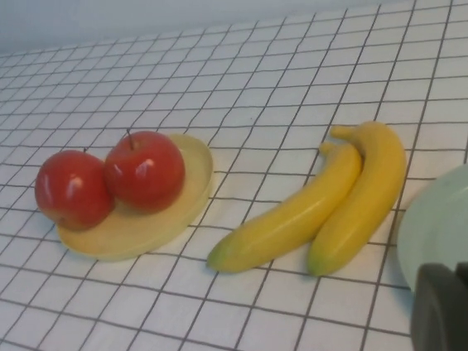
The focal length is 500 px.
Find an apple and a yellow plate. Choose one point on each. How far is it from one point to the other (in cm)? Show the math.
Apple: at (144, 165), depth ≈ 49.8 cm
Yellow plate: at (129, 233), depth ≈ 54.4 cm
Difference in the image plane ≈ 7.5 cm
Depth difference = 54.4 − 49.8 = 4.6 cm
Straight-line distance = √(difference in the image plane² + depth difference²) = √(7.5² + 4.6²) = 8.8 cm
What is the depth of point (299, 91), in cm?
66.3
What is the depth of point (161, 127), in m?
0.700
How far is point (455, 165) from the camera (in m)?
0.481
